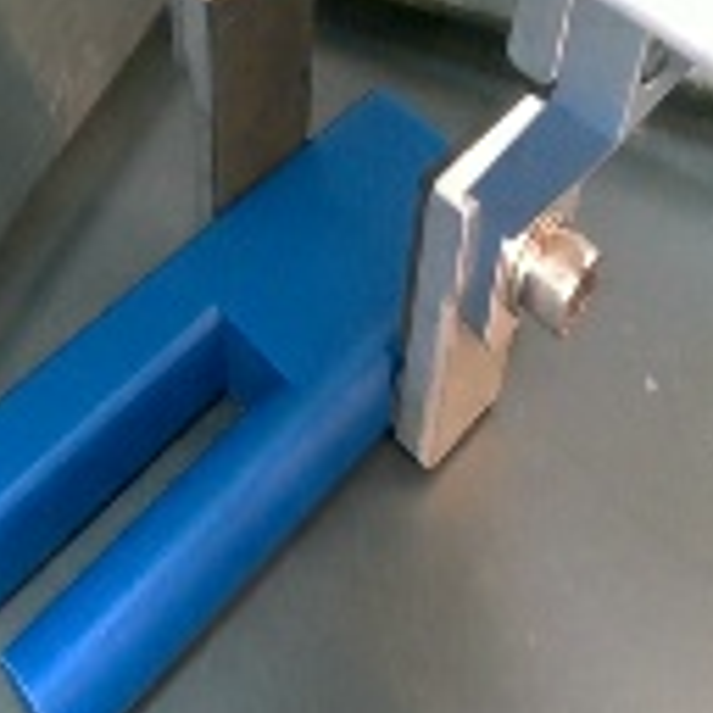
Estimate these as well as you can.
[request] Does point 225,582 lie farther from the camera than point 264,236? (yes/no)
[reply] No
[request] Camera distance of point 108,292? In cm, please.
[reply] The camera sees point 108,292 at a depth of 15.8 cm.
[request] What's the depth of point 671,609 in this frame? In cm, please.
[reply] In camera coordinates, point 671,609 has a depth of 13.1 cm.
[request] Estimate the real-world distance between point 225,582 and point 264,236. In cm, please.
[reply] Going straight from point 225,582 to point 264,236 covers 5.0 cm.
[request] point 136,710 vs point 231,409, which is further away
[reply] Of the pair point 136,710 and point 231,409, the one farther out is point 231,409.
